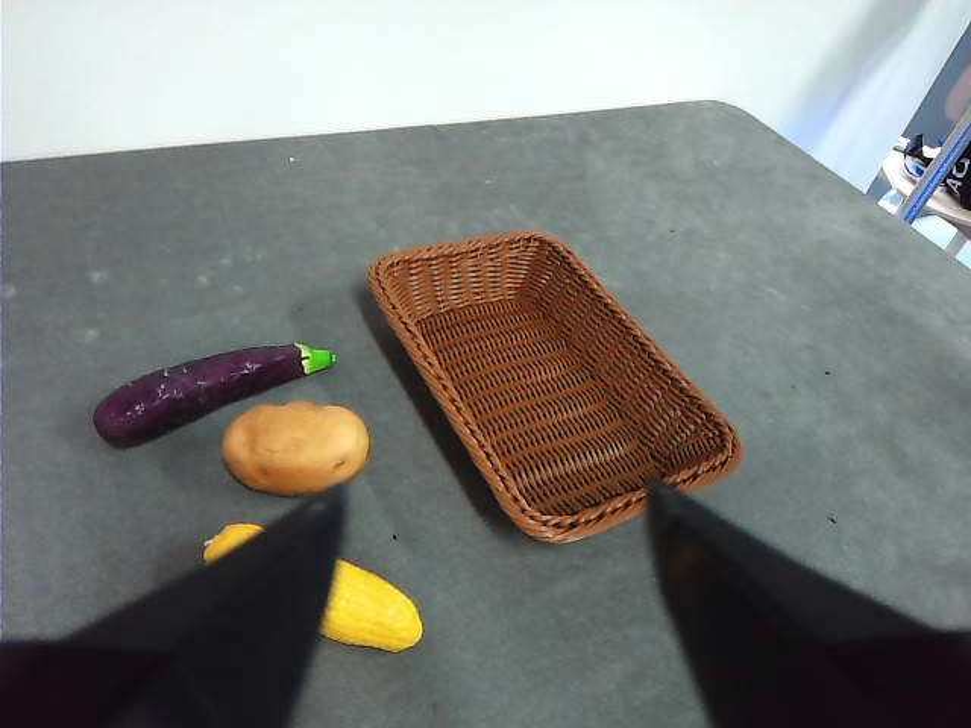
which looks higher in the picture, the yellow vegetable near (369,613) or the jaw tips In the picture, the jaw tips appear higher than the yellow vegetable near (369,613).
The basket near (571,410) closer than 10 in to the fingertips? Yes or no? no
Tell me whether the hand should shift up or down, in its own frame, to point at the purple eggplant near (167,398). For pointing at the purple eggplant near (167,398), the required vertical shift in the gripper's own frame is down.
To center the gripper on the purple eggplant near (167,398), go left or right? To grasp the purple eggplant near (167,398), the jaws have to slide left.
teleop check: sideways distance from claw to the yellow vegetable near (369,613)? The horizontal offset in the image from the tool tip to the yellow vegetable near (369,613) is 2.8 in to the left.
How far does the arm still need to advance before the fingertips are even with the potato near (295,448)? The fingertips would draw level with the potato near (295,448) after a forward move of 10.8 in.
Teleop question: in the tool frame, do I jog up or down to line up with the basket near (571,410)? To aim directly at the basket near (571,410), the end effector must shift, in its own frame, down.
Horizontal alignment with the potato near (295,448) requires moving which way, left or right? Relative to my fingers, the potato near (295,448) is on my left.
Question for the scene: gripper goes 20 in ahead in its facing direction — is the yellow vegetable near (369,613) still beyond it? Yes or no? no
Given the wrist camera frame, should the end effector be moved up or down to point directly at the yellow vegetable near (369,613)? Per the wrist feed, pointing the jaws at the yellow vegetable near (369,613) needs a move down.
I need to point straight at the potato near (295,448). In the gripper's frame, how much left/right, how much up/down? To center the potato near (295,448) on the tool axis, the gripper moves 5.0 in to the left and 5.1 in down.
